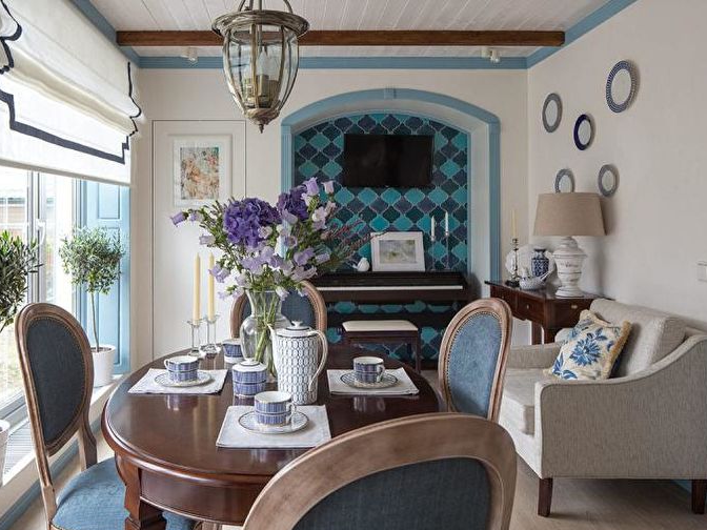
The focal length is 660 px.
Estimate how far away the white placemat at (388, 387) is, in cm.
199.0
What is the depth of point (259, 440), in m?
1.522
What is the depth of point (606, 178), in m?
3.975
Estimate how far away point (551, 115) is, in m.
4.801
